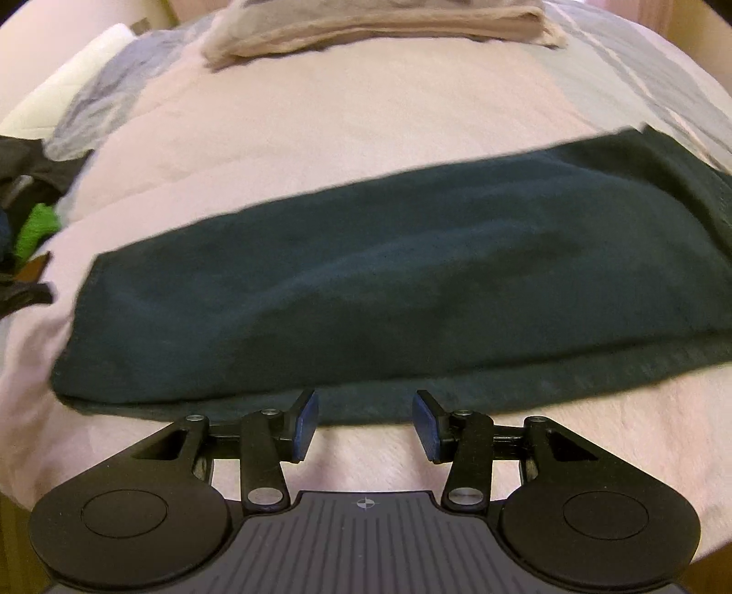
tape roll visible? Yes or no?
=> no
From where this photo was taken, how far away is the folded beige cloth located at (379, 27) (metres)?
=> 0.463 m
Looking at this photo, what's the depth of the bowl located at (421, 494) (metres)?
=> I can't spot any bowl.
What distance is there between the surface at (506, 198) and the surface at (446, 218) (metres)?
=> 0.049 m
